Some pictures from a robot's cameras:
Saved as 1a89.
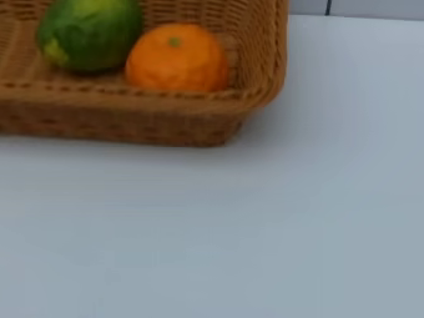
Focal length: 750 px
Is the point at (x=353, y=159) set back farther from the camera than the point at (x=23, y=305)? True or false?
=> True.
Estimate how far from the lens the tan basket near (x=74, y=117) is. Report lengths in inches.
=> The distance between the lens and the tan basket near (x=74, y=117) is 21 inches.
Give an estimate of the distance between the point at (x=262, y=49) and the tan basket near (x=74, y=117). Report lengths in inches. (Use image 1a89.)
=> A straight line from the point at (x=262, y=49) to the tan basket near (x=74, y=117) would be 6 inches long.
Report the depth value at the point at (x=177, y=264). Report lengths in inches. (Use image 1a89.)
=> The point at (x=177, y=264) sits 19 inches from the camera.
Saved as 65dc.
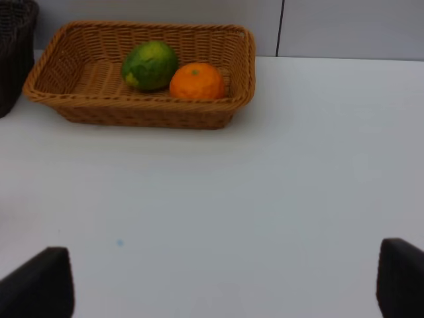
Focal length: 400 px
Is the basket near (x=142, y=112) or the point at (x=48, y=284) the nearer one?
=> Between the point at (x=48, y=284) and the basket near (x=142, y=112), the nearer to the camera turns out to be the point at (x=48, y=284).
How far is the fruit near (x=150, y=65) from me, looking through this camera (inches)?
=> Looking through the camera, the fruit near (x=150, y=65) is about 22 inches away.
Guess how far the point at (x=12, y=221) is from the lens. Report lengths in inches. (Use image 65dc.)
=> The point at (x=12, y=221) sits 18 inches from the camera.
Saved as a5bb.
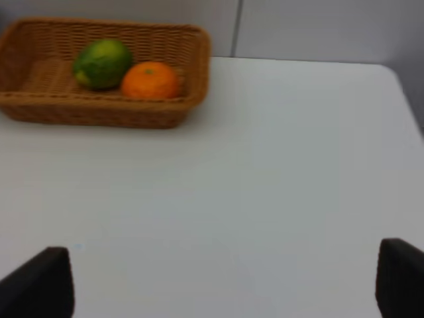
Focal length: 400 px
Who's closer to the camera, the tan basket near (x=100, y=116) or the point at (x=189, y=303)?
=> Of the tan basket near (x=100, y=116) and the point at (x=189, y=303), the one in front from the camera's view is the point at (x=189, y=303).
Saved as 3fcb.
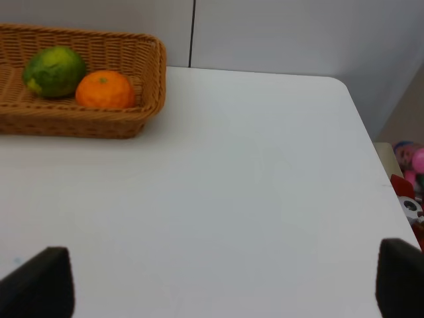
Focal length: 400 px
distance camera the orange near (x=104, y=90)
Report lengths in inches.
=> Seen from the camera, the orange near (x=104, y=90) lies at a depth of 20 inches.
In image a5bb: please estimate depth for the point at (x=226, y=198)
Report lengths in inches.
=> Along the camera's viewing axis, the point at (x=226, y=198) is 19 inches out.
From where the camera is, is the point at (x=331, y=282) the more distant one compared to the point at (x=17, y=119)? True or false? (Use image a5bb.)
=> False.
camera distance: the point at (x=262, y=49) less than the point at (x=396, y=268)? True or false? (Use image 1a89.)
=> False.
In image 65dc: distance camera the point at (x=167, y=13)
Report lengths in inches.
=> The distance from the camera to the point at (x=167, y=13) is 25 inches.
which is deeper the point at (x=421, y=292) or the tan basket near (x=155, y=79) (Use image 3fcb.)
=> Of the point at (x=421, y=292) and the tan basket near (x=155, y=79), the camera is farther from the tan basket near (x=155, y=79).
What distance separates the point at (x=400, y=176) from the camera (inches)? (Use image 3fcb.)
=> The distance between the lens and the point at (x=400, y=176) is 25 inches.
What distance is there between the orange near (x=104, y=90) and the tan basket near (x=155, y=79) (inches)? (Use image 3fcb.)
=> The orange near (x=104, y=90) and the tan basket near (x=155, y=79) are 3 inches apart.
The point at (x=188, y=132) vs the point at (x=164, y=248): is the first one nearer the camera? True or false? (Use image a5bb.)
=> False.
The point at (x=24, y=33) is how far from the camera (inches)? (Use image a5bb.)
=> The estimated depth of the point at (x=24, y=33) from the camera is 24 inches.
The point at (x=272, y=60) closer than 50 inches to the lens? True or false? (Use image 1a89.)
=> True.
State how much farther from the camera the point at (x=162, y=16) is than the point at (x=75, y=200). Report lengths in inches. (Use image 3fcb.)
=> The front-to-back separation from the point at (x=75, y=200) back to the point at (x=162, y=16) is 6 inches.
